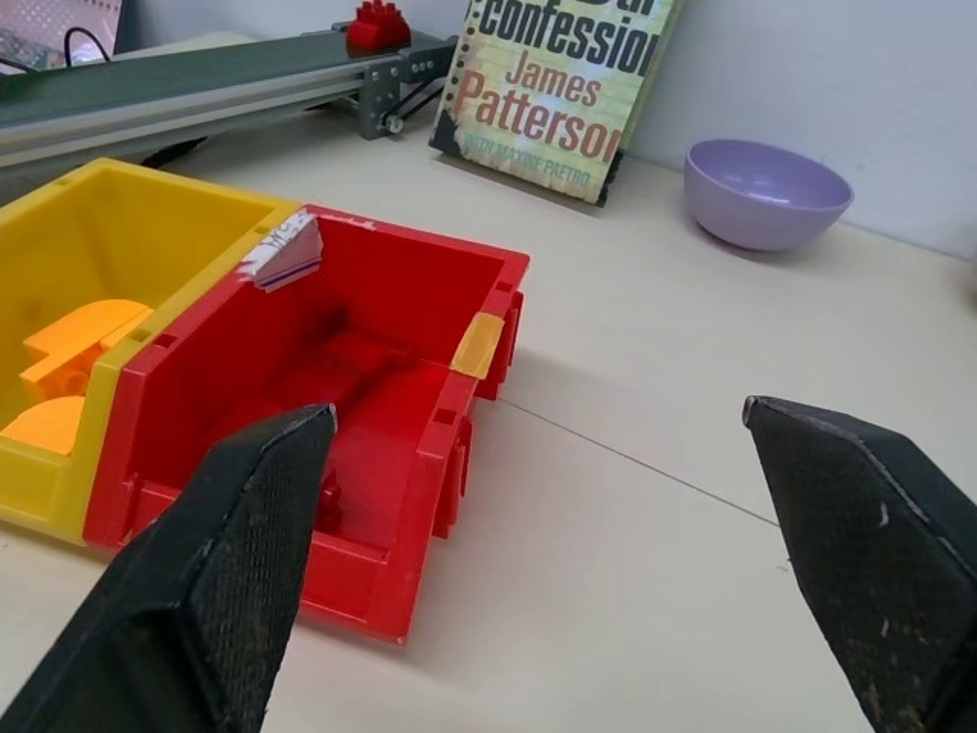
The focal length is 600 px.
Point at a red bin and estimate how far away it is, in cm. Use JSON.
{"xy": [374, 474], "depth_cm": 27.4}
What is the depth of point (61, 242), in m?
0.297
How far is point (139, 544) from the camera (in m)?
0.064
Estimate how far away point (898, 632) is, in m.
0.066
